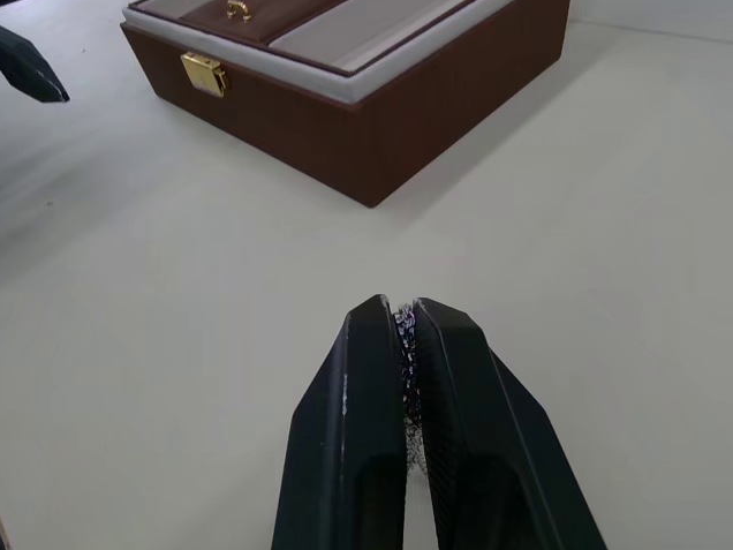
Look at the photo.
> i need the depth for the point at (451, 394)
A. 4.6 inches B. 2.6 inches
B
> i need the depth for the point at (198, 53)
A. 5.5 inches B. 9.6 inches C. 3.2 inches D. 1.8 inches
B
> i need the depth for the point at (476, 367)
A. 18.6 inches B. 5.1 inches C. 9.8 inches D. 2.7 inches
D
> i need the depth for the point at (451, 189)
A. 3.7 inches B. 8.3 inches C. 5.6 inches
B
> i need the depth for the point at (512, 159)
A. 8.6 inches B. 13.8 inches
A
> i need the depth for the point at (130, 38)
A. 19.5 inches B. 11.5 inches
B
